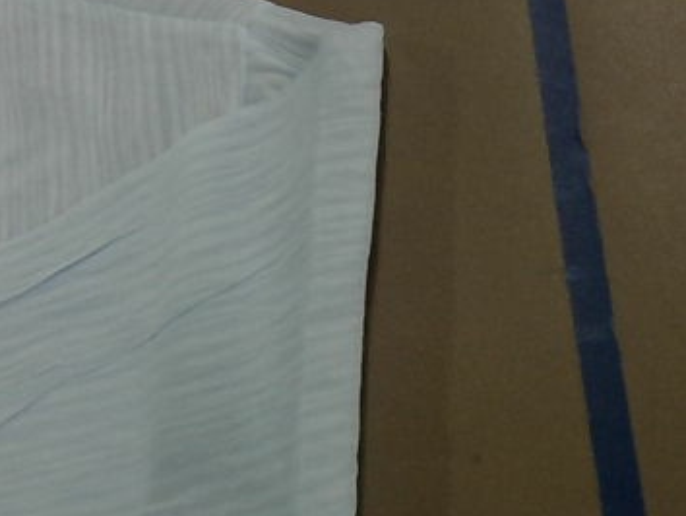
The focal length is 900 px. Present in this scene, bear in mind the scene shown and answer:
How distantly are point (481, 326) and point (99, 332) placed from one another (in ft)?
0.366

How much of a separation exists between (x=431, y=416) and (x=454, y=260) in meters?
0.041

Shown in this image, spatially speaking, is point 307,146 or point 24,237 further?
point 24,237

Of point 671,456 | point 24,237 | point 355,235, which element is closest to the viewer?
point 671,456

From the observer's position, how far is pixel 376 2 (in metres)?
0.263

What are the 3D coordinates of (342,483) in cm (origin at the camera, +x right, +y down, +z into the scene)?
(0.0, 5.5, 21.5)

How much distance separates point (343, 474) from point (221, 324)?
55mm

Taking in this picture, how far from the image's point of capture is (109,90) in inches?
11.26

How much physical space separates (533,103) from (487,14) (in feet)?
0.101

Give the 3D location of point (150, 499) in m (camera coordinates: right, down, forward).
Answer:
(-0.051, 0.064, 0.240)

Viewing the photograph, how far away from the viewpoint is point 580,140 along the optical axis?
0.231 meters

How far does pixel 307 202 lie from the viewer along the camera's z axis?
239 millimetres

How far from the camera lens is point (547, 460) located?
8.38 inches

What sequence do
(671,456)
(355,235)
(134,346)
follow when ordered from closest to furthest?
(671,456), (355,235), (134,346)

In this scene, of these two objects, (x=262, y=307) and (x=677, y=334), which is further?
(x=262, y=307)

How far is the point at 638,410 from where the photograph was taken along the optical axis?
0.209 m

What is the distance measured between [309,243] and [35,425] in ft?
0.325

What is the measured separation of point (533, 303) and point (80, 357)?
5.17 inches

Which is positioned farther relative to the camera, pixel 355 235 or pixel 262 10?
pixel 262 10

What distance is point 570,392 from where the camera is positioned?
215 mm

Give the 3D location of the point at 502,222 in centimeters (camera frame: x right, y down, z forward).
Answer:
(4.2, -0.9, 23.2)

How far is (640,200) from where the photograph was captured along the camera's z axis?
0.222m

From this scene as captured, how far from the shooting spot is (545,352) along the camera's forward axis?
220 millimetres
